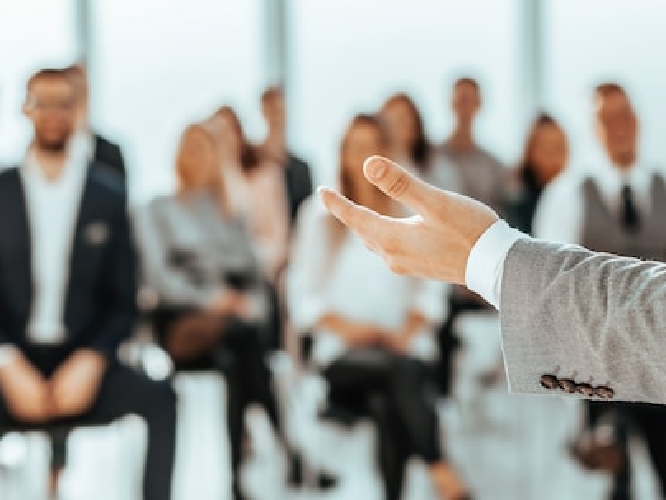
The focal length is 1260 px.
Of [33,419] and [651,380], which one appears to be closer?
[651,380]

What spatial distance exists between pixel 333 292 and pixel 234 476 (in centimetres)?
66

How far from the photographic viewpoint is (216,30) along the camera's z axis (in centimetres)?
679

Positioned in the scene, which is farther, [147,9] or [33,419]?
[147,9]

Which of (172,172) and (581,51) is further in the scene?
(581,51)

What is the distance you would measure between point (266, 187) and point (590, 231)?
5.91ft

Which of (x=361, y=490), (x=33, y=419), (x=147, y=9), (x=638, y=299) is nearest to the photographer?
(x=638, y=299)

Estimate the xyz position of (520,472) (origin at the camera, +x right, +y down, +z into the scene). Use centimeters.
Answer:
(64, 77, 431)

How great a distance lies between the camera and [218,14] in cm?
677

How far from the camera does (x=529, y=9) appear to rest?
221 inches

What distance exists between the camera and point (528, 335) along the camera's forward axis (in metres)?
0.91

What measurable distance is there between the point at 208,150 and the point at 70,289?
3.61ft

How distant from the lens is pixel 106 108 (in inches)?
276

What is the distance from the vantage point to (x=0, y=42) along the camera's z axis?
7271 millimetres

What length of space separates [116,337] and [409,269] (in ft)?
7.55

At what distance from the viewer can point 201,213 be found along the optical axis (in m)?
4.27

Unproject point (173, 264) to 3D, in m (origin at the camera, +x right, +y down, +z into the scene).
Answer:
(-0.53, 0.05, 4.20)

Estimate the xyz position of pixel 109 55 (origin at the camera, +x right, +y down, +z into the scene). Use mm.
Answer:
(-1228, -1071, 7013)

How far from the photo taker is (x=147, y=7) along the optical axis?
22.8 ft

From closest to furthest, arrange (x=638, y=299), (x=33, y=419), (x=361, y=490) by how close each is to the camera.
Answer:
1. (x=638, y=299)
2. (x=33, y=419)
3. (x=361, y=490)

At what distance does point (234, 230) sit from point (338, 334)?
0.90 metres

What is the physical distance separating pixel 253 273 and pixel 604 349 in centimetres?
351

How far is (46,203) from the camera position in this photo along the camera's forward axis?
10.8ft
